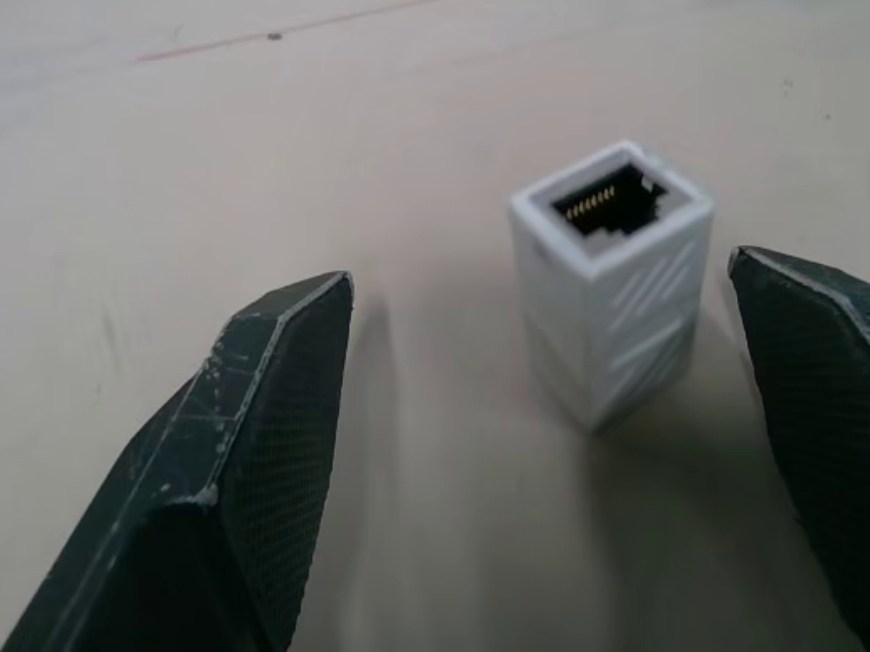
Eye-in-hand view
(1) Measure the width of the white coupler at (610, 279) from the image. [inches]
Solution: Somewhere near 1.0 in.
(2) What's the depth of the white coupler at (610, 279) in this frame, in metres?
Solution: Somewhere near 0.077 m.
